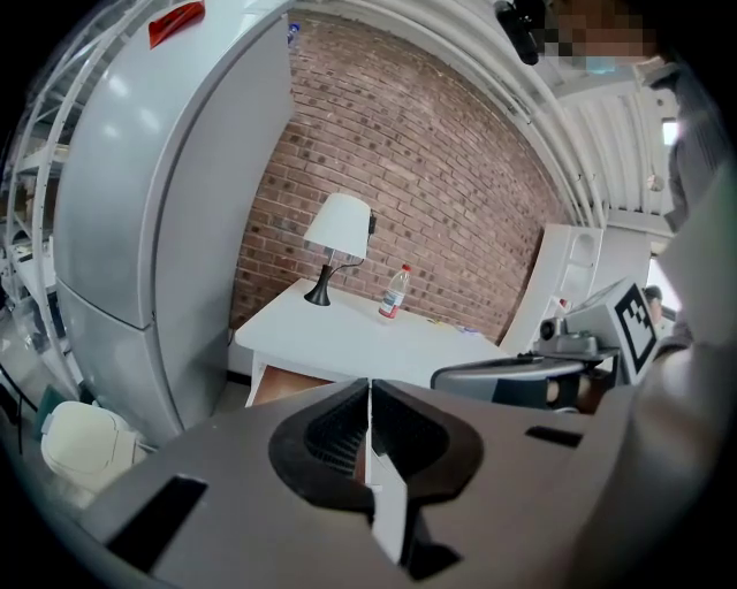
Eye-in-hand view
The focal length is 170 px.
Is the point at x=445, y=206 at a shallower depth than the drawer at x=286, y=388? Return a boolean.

false

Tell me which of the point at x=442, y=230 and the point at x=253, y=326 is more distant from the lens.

point at x=442, y=230

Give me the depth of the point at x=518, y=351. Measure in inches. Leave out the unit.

45.8

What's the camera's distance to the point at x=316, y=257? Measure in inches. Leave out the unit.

32.6

